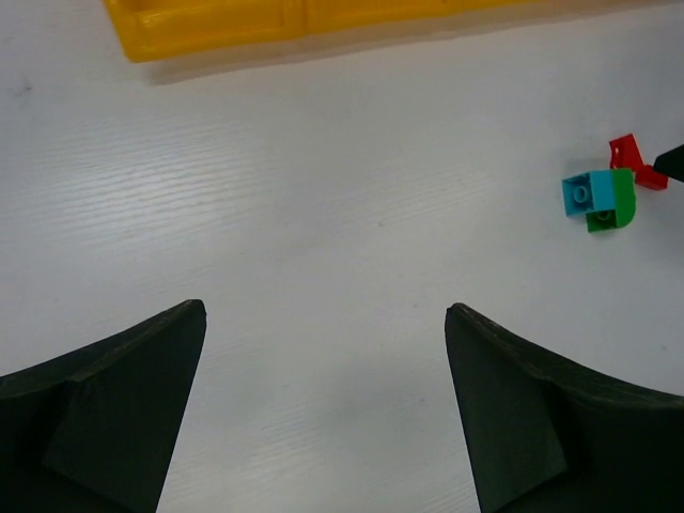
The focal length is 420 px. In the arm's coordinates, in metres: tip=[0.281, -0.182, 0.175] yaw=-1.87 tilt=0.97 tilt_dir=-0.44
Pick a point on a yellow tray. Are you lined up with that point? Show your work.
Yellow tray: at (157, 29)
Going straight down, the gripper lands at: (285, 302)
Offset right in the image ~ -0.087 m
Offset up in the image ~ 0.170 m
Image right, in the arm's axes = (cos(yaw), sin(yaw)) = (cos(-1.87), sin(-1.87)) = (-0.295, -0.956)
Image up, in the arm's axes = (-sin(yaw), cos(yaw)) = (0.956, -0.295)
Move = offset right * image right + offset up * image up = -0.087 * (-0.295, -0.956) + 0.170 * (0.956, -0.295) = (0.188, 0.033) m
New position = tip + move = (0.281, -0.182) + (0.188, 0.033) = (0.469, -0.149) m
Length of the move = sqrt(0.188**2 + 0.033**2) = 0.191 m
Lined up (within 0.02 m)? 0.191 >= 0.02, so no
